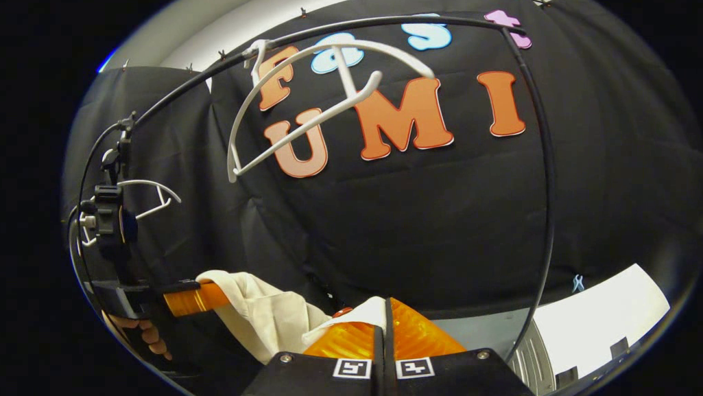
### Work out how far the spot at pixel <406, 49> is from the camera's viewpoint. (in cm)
~67.8 centimeters

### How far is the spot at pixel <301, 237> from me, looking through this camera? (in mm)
~1085 millimeters

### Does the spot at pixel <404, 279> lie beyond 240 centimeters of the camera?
no

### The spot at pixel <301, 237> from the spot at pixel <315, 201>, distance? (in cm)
~23.8 centimeters

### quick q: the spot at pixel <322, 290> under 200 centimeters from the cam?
yes

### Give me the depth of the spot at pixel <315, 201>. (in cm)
~100.8 centimeters

